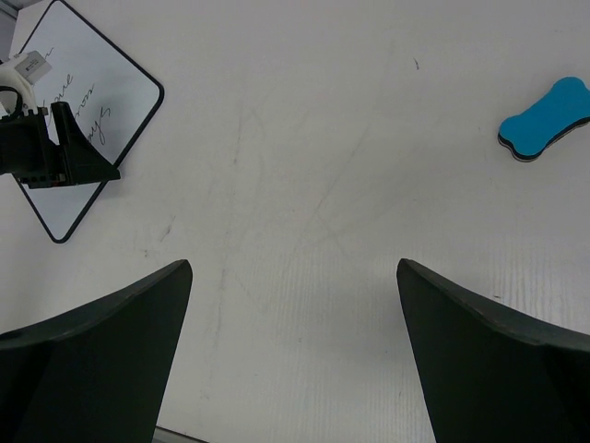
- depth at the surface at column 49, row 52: 672 mm
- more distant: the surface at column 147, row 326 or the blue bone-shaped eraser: The blue bone-shaped eraser
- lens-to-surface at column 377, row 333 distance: 341 mm
